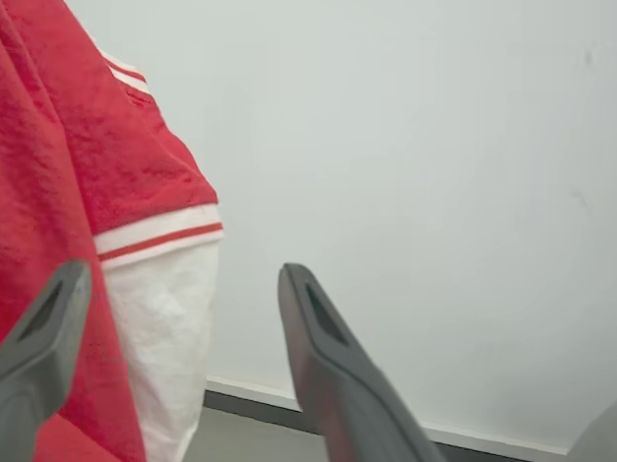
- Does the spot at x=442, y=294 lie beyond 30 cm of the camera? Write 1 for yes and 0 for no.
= 1
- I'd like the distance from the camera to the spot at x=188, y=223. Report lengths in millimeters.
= 199
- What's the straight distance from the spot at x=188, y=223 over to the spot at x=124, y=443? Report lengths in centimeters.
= 9.4
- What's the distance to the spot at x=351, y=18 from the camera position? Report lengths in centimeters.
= 64.9
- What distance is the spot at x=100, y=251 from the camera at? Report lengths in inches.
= 7.1
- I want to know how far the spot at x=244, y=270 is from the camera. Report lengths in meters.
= 0.794
